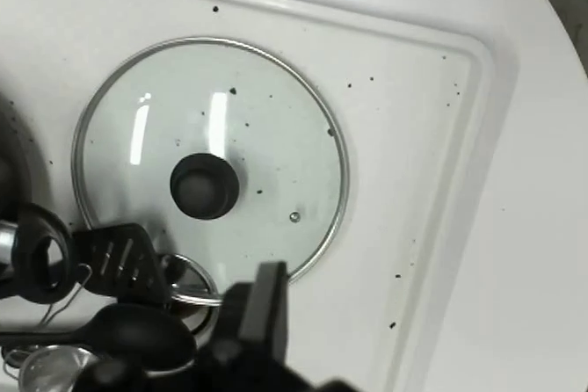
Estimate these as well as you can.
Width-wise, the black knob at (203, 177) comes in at 0.057 metres.
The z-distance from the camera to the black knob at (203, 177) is 0.526 metres.
